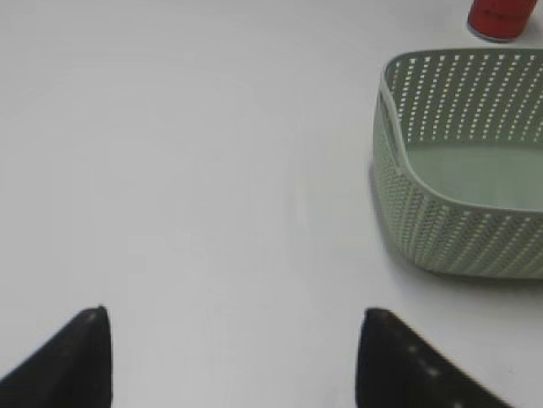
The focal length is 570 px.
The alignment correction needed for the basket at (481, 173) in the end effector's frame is 21 cm to the right and 7 cm down.
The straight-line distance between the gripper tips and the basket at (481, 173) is 42 cm.
